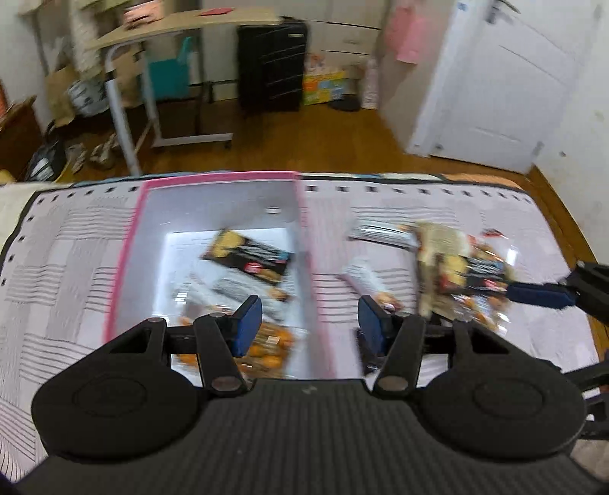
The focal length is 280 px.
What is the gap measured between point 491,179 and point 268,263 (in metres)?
0.582

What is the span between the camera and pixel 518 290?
166mm

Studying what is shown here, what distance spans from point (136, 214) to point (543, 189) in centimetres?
204.2

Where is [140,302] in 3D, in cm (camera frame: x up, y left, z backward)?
(-7.9, 19.6, -28.7)

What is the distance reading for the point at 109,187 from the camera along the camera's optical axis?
1.471 ft

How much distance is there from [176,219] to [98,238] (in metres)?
0.156

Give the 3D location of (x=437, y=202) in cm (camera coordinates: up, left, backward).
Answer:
(6.1, -24.6, -49.9)

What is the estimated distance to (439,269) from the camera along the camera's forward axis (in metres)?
0.318

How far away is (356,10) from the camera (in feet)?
4.033

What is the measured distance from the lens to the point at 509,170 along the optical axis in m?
1.447

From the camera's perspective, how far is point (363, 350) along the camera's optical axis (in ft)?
1.058

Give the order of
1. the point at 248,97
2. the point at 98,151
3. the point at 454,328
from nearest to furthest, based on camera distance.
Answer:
the point at 454,328, the point at 98,151, the point at 248,97

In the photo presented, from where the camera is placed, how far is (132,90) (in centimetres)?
104.5

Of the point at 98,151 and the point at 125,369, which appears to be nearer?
the point at 125,369

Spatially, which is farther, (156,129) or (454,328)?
(156,129)

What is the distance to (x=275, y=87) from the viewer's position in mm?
1342

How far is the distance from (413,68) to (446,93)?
0.690ft

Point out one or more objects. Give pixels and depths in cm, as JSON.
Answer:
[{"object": "black cracker packet", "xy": [249, 257], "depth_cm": 37.7}, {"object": "white door", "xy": [495, 76], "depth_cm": 97.8}, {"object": "pink box", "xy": [310, 274], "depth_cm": 28.3}]
